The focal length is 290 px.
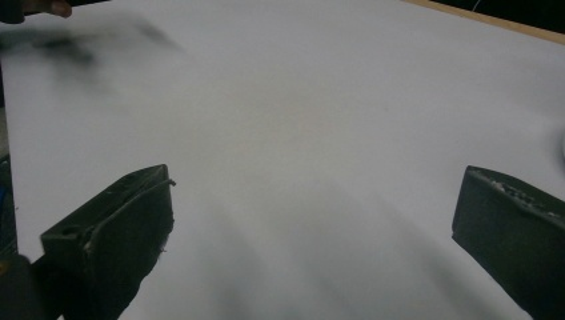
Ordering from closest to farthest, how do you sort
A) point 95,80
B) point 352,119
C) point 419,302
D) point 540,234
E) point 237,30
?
1. point 540,234
2. point 419,302
3. point 352,119
4. point 95,80
5. point 237,30

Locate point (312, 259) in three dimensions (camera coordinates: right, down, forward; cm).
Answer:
(1.6, 5.1, 14.9)

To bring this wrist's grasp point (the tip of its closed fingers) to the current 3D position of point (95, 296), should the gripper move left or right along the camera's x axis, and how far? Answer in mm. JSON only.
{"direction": "left", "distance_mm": 46}

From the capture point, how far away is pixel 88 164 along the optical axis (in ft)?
0.666

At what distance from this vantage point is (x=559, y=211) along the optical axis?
2.48 inches

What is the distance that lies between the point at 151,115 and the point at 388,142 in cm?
19.2

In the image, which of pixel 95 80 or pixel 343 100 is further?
pixel 95 80

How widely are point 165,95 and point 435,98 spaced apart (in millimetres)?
240

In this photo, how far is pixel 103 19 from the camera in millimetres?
407

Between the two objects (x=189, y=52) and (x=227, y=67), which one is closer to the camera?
(x=227, y=67)

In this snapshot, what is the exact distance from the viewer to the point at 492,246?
0.075m

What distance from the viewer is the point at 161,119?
23.8 cm

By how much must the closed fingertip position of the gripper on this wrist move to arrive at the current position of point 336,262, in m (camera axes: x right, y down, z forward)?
(0.019, 0.046, 0.036)

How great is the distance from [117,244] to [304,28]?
36.1 centimetres

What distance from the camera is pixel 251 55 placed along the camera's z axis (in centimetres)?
31.8

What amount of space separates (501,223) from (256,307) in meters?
0.105

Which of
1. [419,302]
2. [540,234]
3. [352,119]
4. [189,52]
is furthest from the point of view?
[189,52]

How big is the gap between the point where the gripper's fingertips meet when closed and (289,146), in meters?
0.101

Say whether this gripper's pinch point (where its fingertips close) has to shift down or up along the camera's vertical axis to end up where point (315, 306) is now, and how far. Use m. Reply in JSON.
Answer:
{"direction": "down", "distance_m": 0.061}

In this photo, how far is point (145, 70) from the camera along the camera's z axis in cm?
29.9

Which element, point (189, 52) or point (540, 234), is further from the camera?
point (189, 52)

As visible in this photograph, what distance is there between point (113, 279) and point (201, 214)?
110 millimetres

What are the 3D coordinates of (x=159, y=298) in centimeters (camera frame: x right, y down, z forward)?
(-5.9, 6.6, 13.7)

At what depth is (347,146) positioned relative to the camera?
0.210 m

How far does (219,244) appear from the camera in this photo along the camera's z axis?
0.157 meters

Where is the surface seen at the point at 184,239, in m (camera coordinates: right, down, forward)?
(-0.054, 0.044, 0.160)
